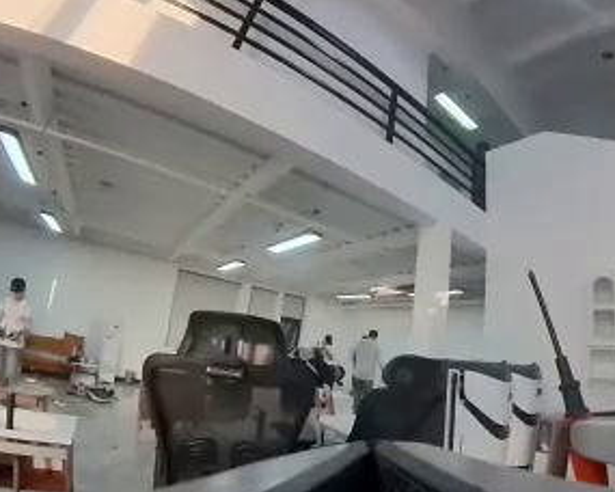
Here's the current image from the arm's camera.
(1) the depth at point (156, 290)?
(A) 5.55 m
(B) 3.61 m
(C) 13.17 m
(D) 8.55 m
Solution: A
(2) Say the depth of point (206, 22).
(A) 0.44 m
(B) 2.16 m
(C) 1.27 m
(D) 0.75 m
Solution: B
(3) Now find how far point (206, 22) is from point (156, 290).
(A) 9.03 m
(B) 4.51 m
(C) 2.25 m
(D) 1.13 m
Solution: B
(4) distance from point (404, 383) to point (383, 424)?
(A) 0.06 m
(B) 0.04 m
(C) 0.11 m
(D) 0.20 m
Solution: D
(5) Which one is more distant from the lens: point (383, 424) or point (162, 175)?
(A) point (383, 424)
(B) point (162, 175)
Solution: B
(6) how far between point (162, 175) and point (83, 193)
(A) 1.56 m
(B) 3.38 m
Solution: A
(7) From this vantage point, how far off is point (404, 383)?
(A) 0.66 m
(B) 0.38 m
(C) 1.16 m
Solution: C
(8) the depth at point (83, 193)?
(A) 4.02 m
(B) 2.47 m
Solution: A
